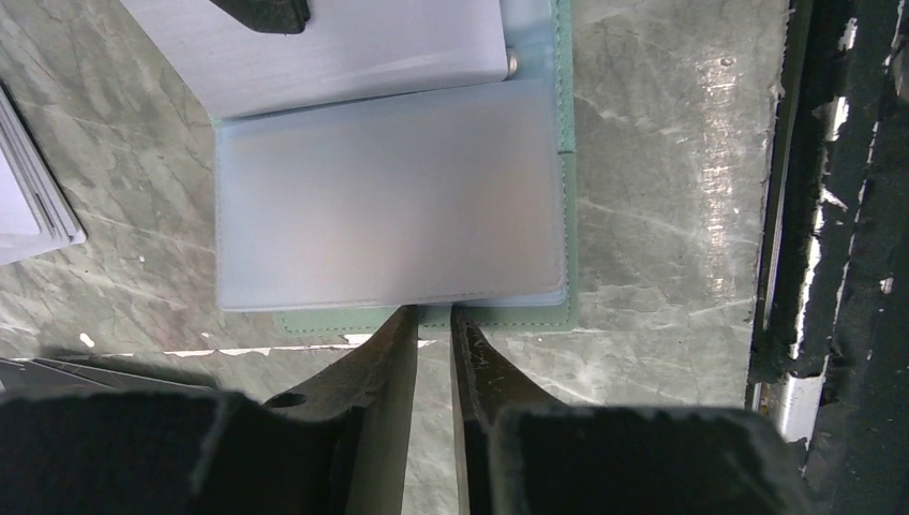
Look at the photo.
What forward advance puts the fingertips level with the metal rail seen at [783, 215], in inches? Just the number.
0.3

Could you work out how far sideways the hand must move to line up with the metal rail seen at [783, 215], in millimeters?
right by 94

